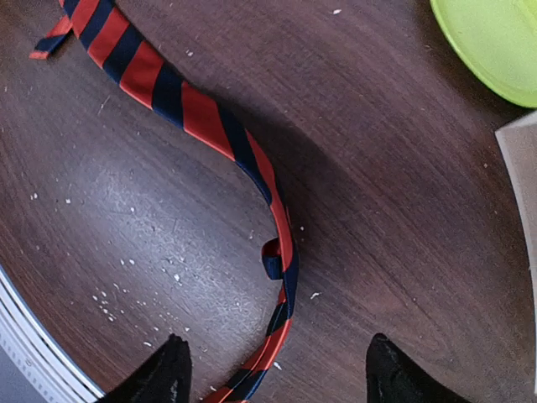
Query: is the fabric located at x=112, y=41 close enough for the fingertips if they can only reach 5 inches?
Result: No.
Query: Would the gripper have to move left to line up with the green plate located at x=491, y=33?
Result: No.
